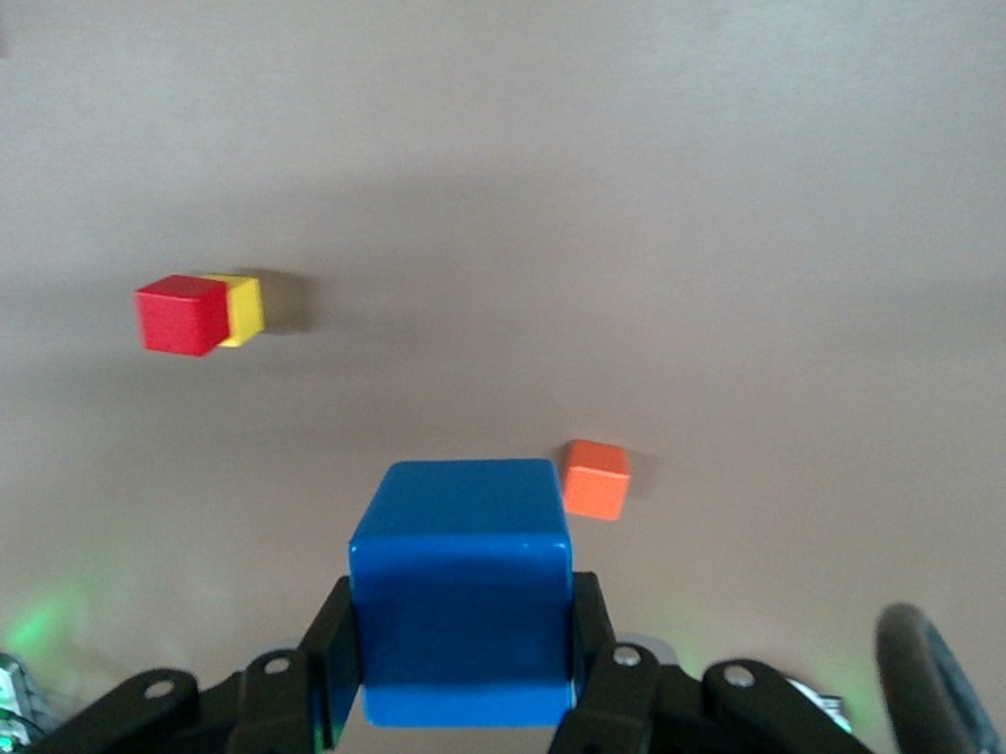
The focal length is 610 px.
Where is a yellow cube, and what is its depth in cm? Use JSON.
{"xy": [245, 318], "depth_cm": 52.9}
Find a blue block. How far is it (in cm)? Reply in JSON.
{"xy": [459, 549], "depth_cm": 13.0}
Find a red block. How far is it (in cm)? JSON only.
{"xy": [183, 310], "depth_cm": 45.0}
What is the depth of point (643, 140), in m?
0.46
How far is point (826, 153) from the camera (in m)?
0.45
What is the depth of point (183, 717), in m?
0.10
